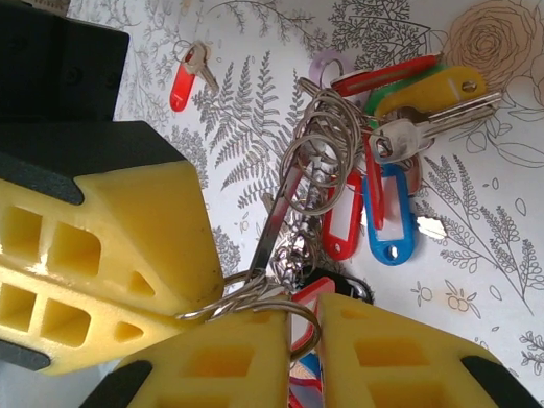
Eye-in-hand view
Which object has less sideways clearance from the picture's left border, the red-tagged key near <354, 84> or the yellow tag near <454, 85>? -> The red-tagged key.
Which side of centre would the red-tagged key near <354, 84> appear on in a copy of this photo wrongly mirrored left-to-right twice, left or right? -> Right.
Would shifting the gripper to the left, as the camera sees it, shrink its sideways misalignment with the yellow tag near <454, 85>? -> No.
